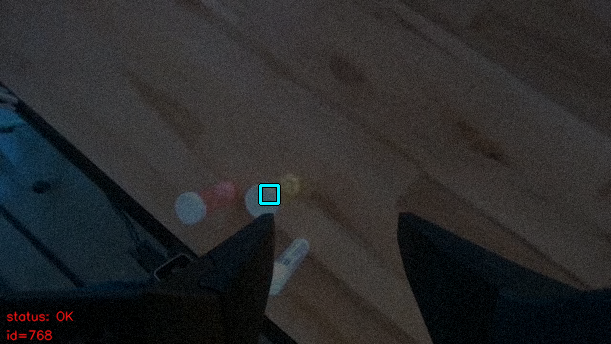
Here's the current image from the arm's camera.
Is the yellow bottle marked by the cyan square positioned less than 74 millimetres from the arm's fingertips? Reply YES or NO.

NO.

